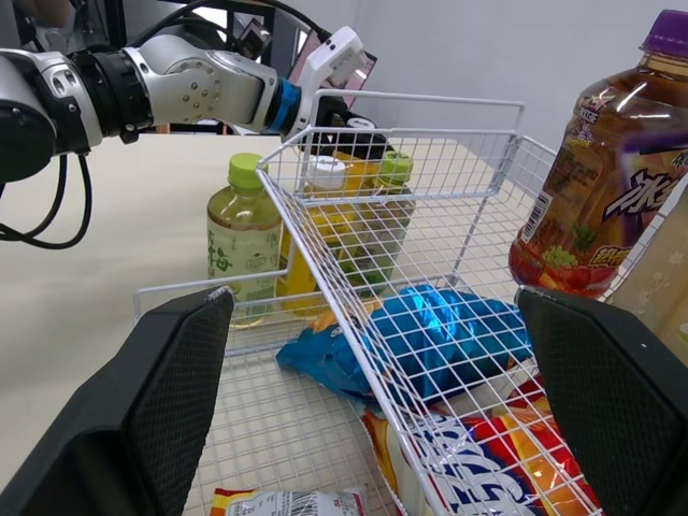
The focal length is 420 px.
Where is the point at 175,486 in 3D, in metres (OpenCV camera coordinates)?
(-0.028, 0.038, 0.069)

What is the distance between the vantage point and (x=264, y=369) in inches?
13.40

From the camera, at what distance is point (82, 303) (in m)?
0.36

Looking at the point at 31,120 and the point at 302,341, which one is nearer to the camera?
the point at 31,120

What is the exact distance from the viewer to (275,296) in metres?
0.36

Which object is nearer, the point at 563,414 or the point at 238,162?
the point at 563,414

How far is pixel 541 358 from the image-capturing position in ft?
0.30

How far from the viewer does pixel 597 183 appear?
20.0 cm

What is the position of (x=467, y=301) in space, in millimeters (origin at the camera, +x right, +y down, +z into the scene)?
(84, 30, 292)

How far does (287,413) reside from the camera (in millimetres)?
311

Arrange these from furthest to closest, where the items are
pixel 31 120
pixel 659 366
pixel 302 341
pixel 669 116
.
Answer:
pixel 302 341 > pixel 31 120 > pixel 669 116 > pixel 659 366

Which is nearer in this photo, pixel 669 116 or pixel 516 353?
pixel 669 116

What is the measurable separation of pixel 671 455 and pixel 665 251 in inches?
5.54

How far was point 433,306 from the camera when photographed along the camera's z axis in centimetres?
28.1

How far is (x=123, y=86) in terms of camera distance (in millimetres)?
286

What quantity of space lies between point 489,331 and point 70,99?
313 mm

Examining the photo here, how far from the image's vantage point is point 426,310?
0.28 metres

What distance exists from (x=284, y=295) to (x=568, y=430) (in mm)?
295

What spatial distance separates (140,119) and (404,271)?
28.8cm

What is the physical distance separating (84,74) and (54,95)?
0.03 m

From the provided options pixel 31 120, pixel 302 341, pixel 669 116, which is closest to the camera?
pixel 669 116

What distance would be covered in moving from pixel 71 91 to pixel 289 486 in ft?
0.95

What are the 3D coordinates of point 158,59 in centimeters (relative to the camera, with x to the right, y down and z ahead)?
(-13.5, -14.3, 30.1)
